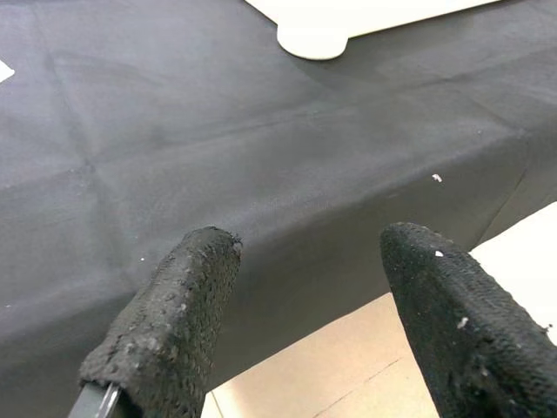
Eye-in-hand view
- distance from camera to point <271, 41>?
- Maybe 28.4 cm.
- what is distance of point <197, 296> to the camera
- Somewhere near 6.8 cm.
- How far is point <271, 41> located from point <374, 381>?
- Just about 75.1 cm.
